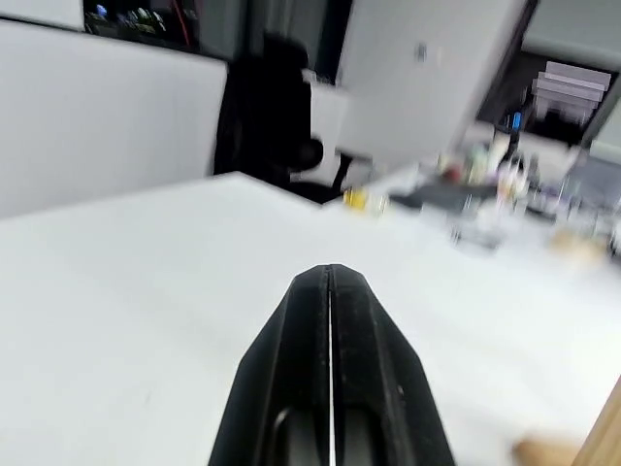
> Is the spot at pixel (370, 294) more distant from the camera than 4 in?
no
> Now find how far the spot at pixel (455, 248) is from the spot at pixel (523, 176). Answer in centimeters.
about 93.9 cm
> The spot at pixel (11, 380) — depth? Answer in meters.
about 0.207 m
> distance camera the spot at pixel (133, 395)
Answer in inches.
about 8.6 in
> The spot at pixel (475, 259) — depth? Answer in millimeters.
about 579 mm
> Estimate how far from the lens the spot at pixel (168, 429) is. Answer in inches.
about 8.1 in
